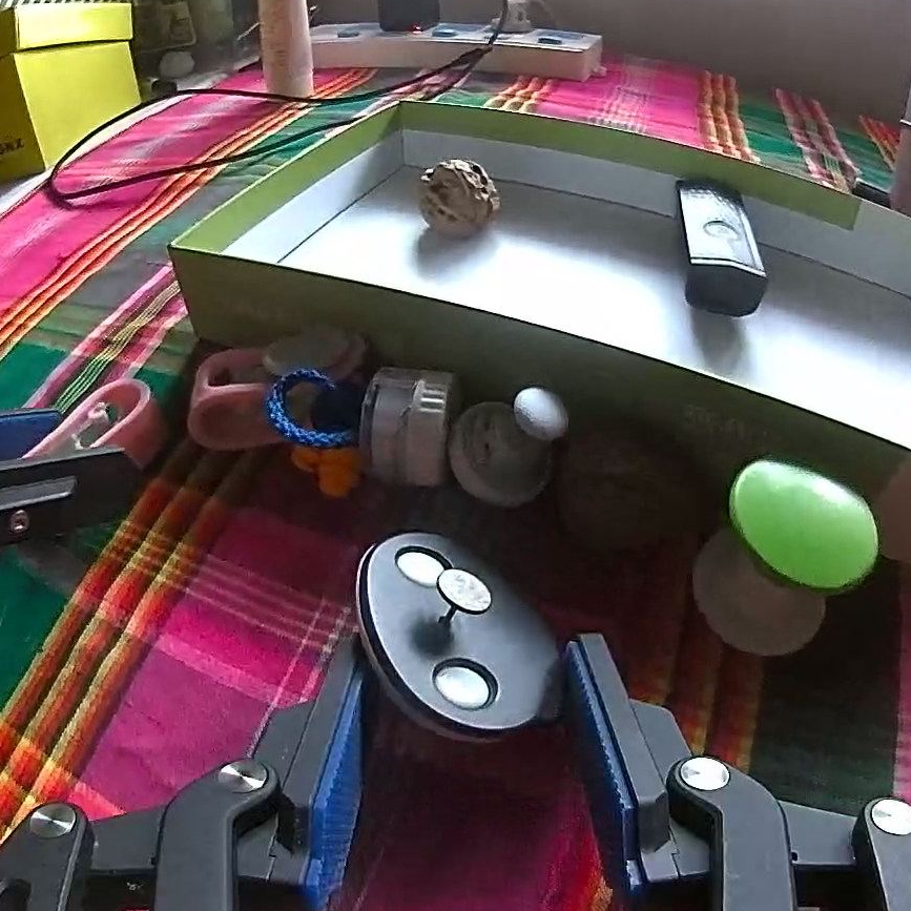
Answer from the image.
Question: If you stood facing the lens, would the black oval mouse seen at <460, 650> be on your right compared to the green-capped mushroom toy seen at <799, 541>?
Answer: yes

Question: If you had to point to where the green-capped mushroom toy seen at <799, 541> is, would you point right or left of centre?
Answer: right

